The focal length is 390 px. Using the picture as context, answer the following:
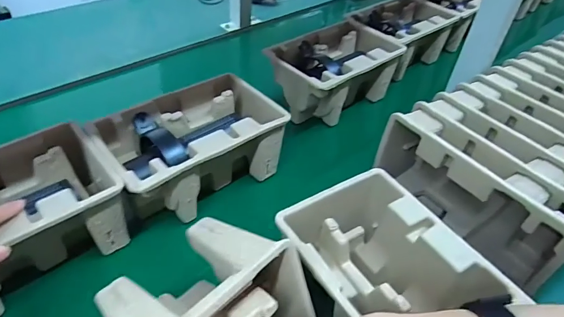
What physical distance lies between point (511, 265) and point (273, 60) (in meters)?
0.445

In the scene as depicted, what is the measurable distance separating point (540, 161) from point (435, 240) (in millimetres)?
166

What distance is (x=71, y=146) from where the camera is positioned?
0.472m

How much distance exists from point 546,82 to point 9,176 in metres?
0.703

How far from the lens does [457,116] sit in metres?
0.484

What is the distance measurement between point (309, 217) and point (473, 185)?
0.177 m

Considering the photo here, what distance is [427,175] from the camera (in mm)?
516

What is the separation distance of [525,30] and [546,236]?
3.375ft

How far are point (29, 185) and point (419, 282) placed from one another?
1.431ft

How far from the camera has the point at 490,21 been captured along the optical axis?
1.690 feet

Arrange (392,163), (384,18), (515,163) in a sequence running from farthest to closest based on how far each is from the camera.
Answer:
(384,18), (392,163), (515,163)

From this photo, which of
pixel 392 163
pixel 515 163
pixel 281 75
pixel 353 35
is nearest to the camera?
pixel 515 163

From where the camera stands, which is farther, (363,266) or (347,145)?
(347,145)

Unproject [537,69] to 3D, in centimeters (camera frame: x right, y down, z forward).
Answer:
(37.8, -13.1, 57.9)

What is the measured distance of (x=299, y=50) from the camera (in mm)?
661

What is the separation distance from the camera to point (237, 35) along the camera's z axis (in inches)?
37.10

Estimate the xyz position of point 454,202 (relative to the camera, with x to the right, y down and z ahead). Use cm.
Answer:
(21.6, 5.5, 48.7)

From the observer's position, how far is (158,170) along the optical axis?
42.6 cm

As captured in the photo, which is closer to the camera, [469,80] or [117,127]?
[117,127]

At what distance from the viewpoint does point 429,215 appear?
0.392 meters

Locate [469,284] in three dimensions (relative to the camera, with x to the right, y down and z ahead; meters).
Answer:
(0.173, 0.116, 0.360)

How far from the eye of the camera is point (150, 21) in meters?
0.945

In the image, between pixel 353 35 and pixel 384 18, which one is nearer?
pixel 353 35
